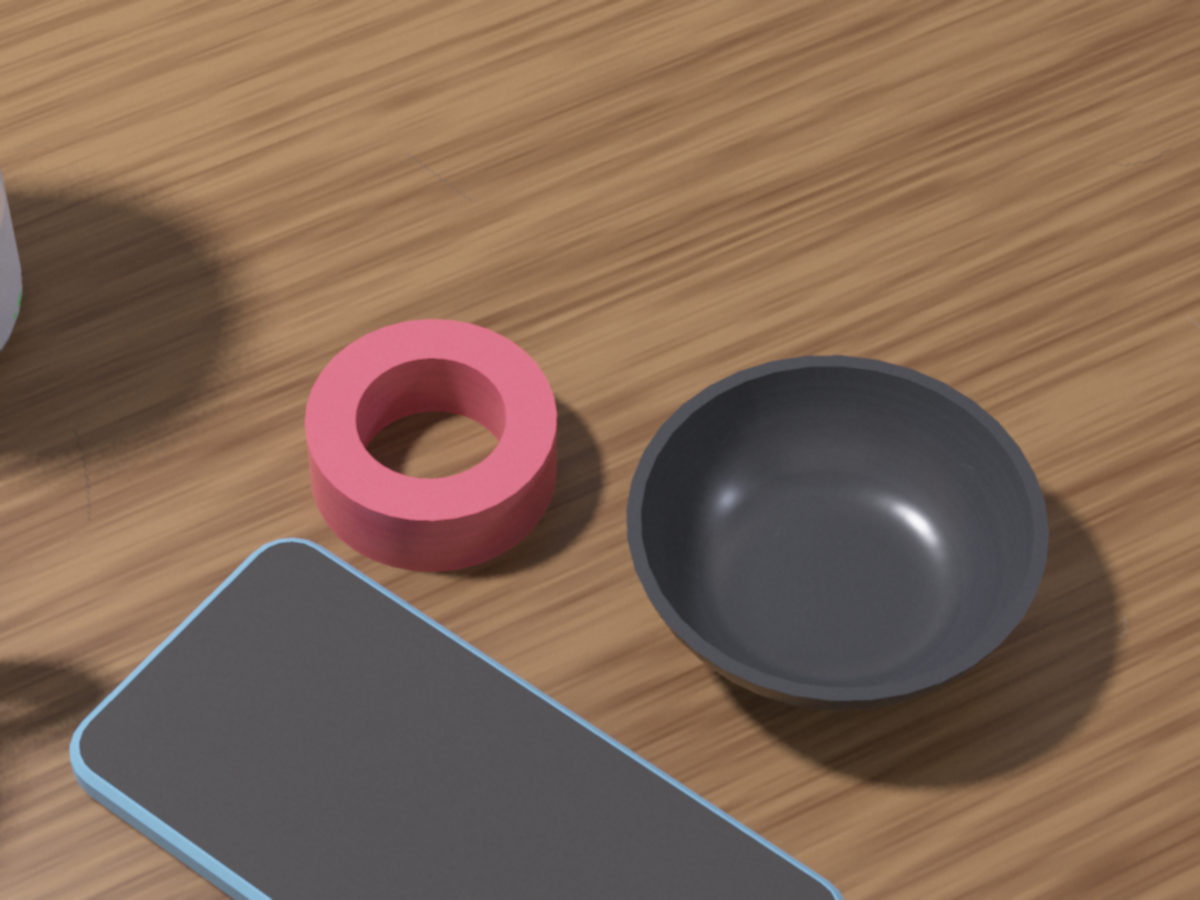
### Next, the distance between point (x=504, y=721) and the bowl at (x=837, y=531). No need to be exact.
86 mm

### what is distance of point (x=481, y=852) to the camera
No need to be exact.
684 mm

### camera to the bowl at (x=837, y=531) distance pls
No need to be exact.
736 mm

### From this vantage point, how far off is point (x=373, y=402)? No need to be exact.
746 mm

### What depth would a depth sensor at the camera report for point (x=392, y=579)? No need to be exact.
733 mm

### Is point (x=683, y=497) nearer than 350 mm to the camera or not?
No

